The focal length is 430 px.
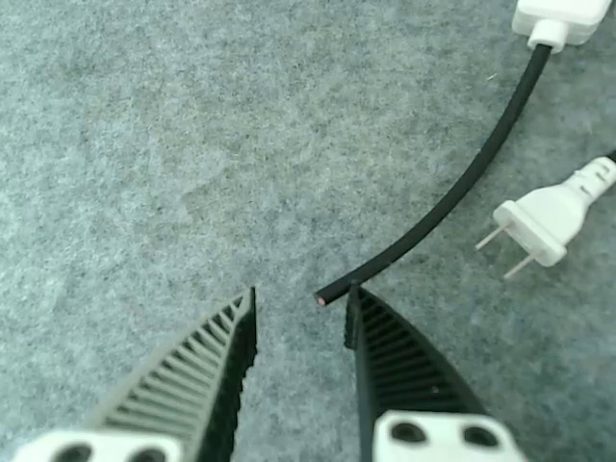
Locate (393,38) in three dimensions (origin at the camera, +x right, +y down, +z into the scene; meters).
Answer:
(0.036, -0.078, 0.179)

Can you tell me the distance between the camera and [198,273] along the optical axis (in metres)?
0.167

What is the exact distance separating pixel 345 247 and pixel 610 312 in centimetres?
8.7

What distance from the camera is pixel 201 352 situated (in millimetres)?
97

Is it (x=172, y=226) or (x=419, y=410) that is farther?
(x=172, y=226)

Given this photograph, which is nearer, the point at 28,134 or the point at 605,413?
the point at 605,413

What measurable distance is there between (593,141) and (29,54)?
251mm

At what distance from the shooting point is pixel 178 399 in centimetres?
8.5

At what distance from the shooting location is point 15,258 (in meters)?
0.185

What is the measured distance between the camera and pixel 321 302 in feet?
0.501

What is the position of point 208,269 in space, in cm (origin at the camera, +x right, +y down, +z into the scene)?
(-3.8, 1.5, 16.7)

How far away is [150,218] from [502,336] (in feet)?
0.453

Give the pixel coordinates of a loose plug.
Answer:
[542,217]

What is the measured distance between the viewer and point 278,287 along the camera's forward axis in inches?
6.29

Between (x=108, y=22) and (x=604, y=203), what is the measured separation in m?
0.224

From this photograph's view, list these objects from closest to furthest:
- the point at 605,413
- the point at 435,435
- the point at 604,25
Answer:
the point at 435,435 < the point at 605,413 < the point at 604,25

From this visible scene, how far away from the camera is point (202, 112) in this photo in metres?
0.186

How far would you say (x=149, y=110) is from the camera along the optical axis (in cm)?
19.2
